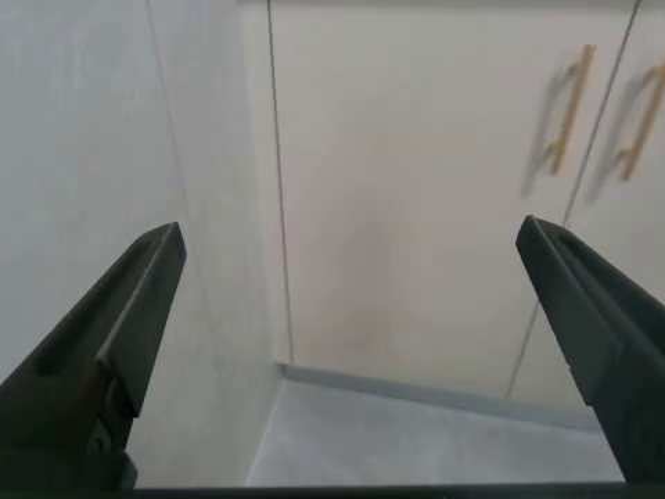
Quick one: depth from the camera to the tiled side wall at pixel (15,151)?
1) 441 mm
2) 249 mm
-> 2) 249 mm
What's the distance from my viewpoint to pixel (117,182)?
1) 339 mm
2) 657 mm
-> 1) 339 mm
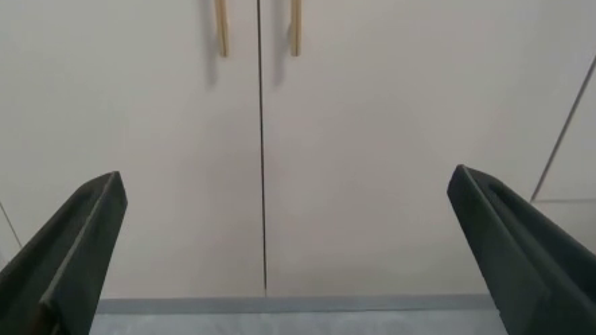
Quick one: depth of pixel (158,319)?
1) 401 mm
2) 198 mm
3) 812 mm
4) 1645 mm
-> 3) 812 mm
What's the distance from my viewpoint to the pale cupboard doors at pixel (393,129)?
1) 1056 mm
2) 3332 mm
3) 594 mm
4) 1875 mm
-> 3) 594 mm
